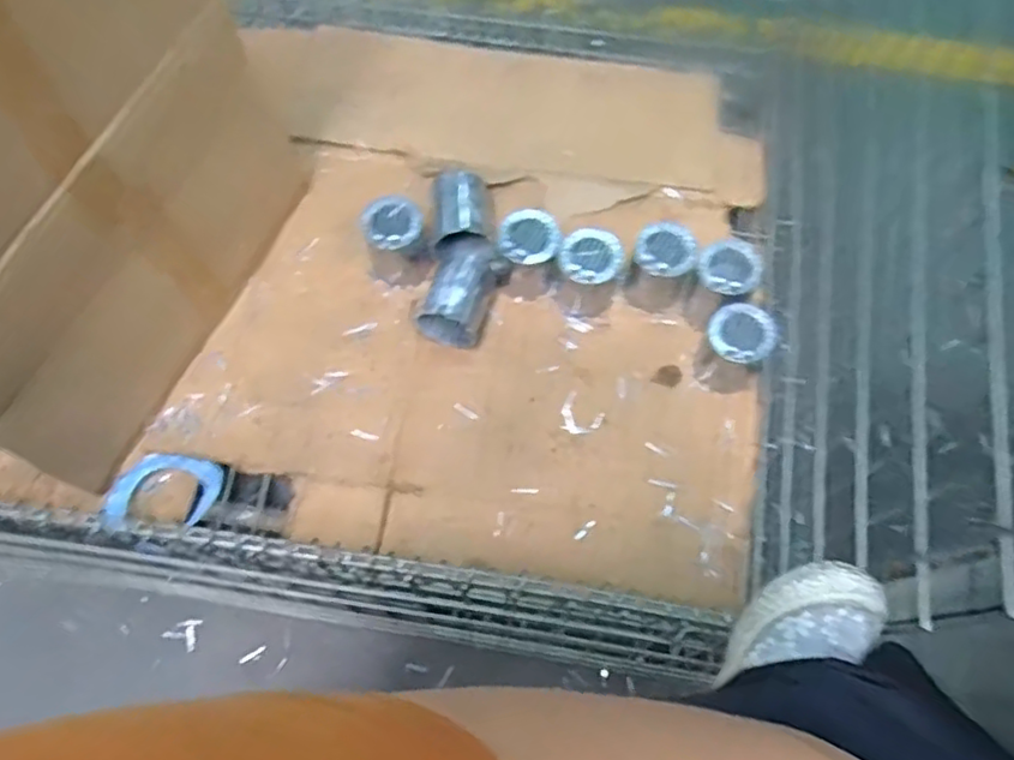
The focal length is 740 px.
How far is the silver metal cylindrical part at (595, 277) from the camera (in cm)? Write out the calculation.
Endpoints: (589, 227), (589, 318)
Actual size ≈ 13.3 cm
Size in the image = 318 - 227 = 91 px
Depth = focal length × actual size / size in the image = 740 × 13.3 / 91 = 108.2 cm
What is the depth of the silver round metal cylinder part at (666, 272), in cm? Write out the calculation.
Endpoints: (672, 221), (653, 312)
Actual size ≈ 13.6 cm
Size in the image = √((672 - 653)² + (312 - 221)²) = 93 px
Depth = focal length × actual size / size in the image = 740 × 13.6 / 93 = 108.2 cm
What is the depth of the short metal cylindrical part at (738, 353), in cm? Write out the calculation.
Endpoints: (738, 302), (738, 390)
Actual size ≈ 12.6 cm
Size in the image = 390 - 302 = 88 px
Depth = focal length × actual size / size in the image = 740 × 12.6 / 88 = 106.0 cm
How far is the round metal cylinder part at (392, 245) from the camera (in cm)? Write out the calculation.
Endpoints: (396, 195), (396, 285)
Actual size ≈ 13.5 cm
Size in the image = 285 - 195 = 90 px
Depth = focal length × actual size / size in the image = 740 × 13.5 / 90 = 111.0 cm
